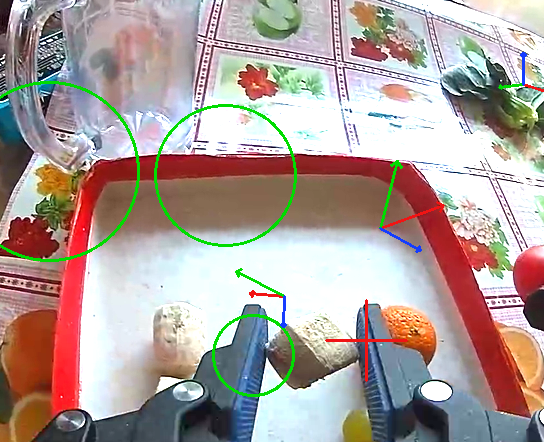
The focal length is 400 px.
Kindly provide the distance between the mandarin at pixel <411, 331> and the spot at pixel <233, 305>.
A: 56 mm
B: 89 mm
B
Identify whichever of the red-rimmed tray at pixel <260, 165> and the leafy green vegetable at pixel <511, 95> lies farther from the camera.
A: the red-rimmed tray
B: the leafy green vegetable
B
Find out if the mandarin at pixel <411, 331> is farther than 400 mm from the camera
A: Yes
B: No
B
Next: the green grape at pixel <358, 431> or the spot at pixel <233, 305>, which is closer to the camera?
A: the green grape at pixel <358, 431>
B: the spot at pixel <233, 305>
A
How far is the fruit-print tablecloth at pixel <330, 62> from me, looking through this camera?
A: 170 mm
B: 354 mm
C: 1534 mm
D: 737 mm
B
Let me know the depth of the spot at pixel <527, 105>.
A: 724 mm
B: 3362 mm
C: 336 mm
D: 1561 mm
C
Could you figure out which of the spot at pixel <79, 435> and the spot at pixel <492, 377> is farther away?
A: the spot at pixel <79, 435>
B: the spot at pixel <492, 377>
B
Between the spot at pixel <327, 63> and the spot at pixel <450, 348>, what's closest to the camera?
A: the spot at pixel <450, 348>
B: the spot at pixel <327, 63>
A
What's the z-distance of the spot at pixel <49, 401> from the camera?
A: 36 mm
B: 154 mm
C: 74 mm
B
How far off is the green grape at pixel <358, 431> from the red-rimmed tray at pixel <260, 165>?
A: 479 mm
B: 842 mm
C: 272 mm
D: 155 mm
D
